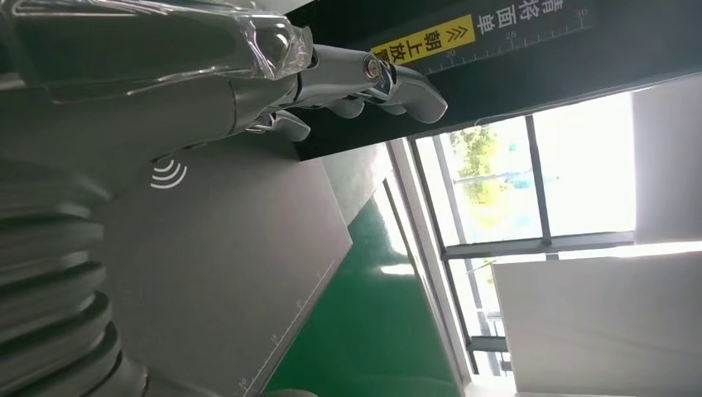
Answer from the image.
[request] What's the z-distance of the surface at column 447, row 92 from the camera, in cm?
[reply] Somewhere near 30.4 cm.
